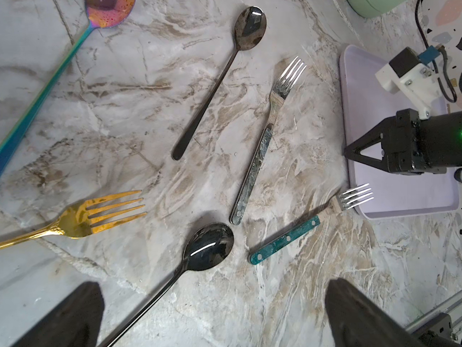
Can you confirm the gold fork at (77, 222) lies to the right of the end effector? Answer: No
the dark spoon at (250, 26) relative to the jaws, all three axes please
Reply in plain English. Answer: 1.6 in right, 3.4 in up and 10.5 in forward to reach the dark spoon at (250, 26).
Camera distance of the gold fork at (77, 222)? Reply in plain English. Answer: Depth: 7.7 in.
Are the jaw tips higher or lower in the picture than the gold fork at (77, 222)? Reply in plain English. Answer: In the picture, the jaw tips appear lower than the gold fork at (77, 222).
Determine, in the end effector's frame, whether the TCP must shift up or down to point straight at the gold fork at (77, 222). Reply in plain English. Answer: In the gripper's own frame, pointing straight at the gold fork at (77, 222) requires the gripper to move down.
